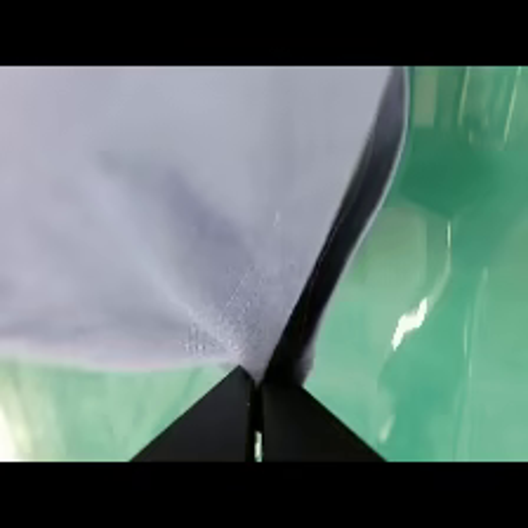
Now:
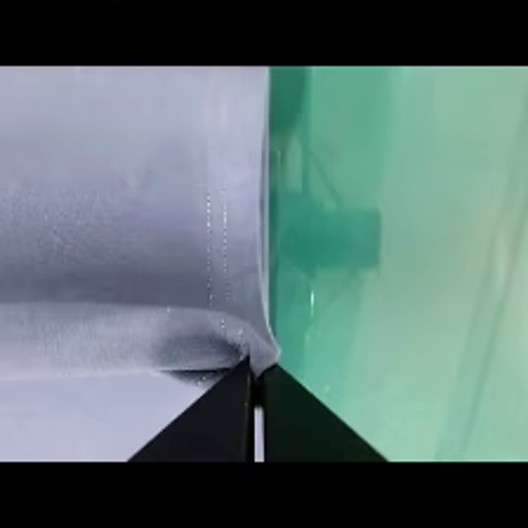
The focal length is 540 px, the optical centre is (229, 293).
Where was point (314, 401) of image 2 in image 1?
on the gripper
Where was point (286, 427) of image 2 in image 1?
on the gripper
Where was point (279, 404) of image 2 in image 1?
on the gripper
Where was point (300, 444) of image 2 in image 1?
on the gripper
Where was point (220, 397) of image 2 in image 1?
on the gripper
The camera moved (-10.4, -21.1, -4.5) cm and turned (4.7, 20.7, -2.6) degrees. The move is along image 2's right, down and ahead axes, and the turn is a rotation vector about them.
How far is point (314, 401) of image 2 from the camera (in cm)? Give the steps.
Match in image 1: it moves with the camera, so can't triangulate
Depth by eye: about 13.5 cm
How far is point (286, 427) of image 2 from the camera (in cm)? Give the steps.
Match in image 1: it moves with the camera, so can't triangulate
Depth by eye: about 12.3 cm
